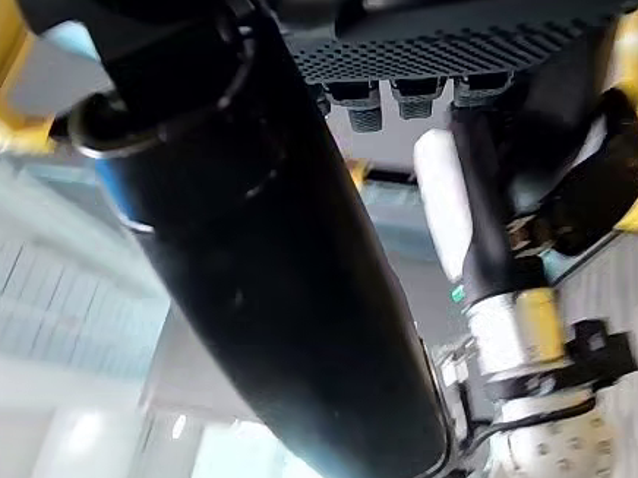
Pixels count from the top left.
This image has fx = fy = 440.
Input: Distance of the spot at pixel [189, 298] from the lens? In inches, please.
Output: Maybe 2.7 in.
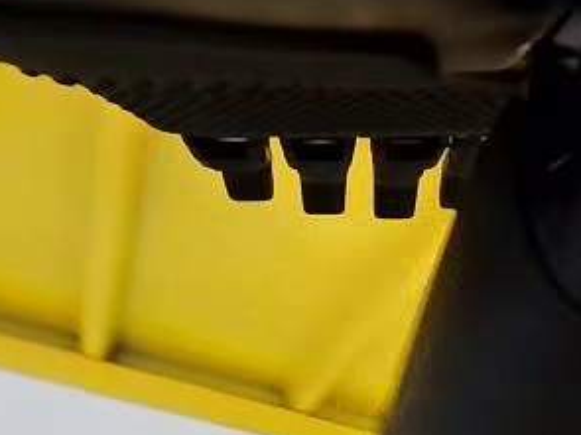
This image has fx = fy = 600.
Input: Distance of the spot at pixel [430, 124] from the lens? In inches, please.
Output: Maybe 3.1 in.
